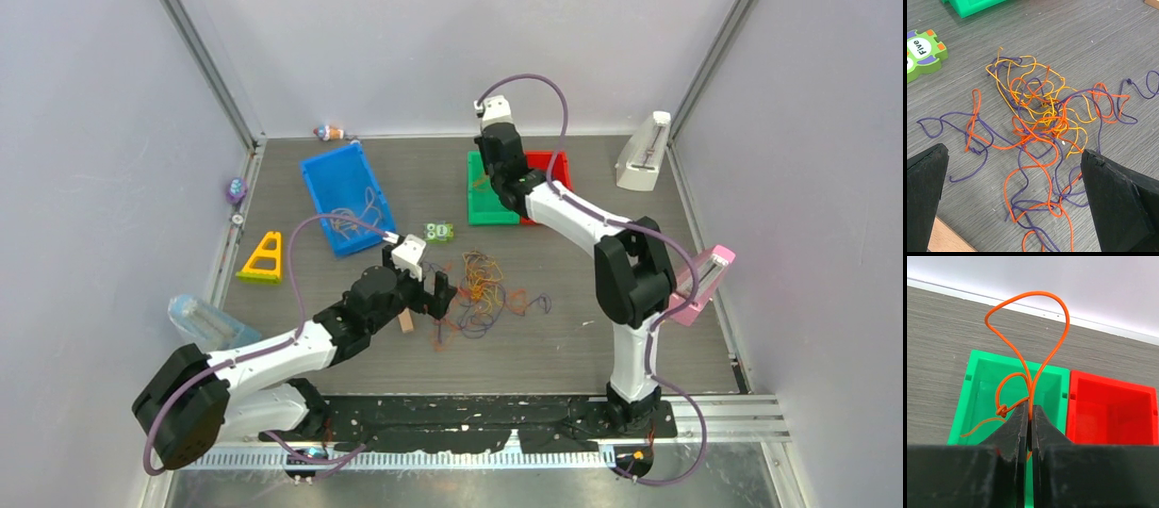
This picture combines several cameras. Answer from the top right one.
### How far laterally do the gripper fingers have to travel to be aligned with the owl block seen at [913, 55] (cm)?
left by 12.2

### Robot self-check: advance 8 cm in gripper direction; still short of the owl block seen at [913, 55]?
yes

